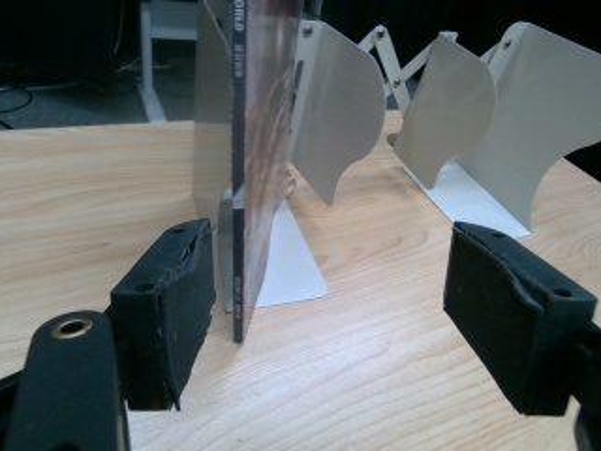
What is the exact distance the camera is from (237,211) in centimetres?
19.7

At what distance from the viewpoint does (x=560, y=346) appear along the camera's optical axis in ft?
0.223

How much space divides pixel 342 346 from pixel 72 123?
1618 millimetres

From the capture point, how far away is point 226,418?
0.774 feet

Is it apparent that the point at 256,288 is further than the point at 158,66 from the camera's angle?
No

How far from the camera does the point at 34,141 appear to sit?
38.3cm

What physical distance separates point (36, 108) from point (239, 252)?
174.9 centimetres

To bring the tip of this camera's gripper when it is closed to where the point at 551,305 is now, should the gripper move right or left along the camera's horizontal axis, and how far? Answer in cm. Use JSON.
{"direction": "right", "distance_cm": 3.3}

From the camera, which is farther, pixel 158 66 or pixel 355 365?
pixel 158 66

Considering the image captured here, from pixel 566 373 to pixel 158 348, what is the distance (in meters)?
0.069

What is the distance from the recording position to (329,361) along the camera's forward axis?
27.8 cm

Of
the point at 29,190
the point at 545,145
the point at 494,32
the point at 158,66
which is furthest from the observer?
the point at 158,66

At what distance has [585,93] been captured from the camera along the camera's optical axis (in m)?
0.374

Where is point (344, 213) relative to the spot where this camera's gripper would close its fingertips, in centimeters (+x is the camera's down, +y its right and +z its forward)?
(-2.0, 3.6, 28.8)

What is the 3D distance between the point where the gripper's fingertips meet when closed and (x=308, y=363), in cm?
18.0

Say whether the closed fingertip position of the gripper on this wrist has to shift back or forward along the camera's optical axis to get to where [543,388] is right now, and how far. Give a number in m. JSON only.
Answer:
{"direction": "back", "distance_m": 0.043}

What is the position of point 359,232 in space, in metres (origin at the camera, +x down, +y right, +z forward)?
(0.006, 0.055, 0.384)

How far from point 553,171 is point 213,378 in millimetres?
537

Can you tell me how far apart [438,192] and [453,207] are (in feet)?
0.084

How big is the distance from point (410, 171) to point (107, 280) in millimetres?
320

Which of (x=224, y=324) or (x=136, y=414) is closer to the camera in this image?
(x=136, y=414)

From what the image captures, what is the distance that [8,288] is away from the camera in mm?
266

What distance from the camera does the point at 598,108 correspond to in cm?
36.7

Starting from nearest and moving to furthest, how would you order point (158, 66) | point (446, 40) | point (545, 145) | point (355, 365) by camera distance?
1. point (355, 365)
2. point (446, 40)
3. point (545, 145)
4. point (158, 66)

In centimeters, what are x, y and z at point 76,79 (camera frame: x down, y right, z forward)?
(-58.3, -89.9, 160.4)

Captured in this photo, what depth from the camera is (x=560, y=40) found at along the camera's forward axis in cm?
38.6

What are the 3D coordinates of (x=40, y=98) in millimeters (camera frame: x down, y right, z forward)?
(-515, -1057, 1622)
